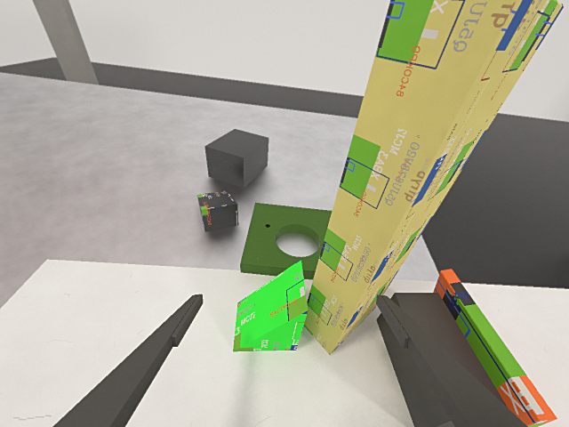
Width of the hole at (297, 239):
2.0 in
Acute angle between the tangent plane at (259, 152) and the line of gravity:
1 degree
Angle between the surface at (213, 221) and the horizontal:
90 degrees
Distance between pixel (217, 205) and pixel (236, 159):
3.5 in
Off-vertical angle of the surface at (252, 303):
39 degrees
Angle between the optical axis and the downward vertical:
50 degrees
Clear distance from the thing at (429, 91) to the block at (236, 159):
8.1 in
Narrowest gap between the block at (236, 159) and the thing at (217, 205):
0.7 in
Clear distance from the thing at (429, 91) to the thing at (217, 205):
5.5 in
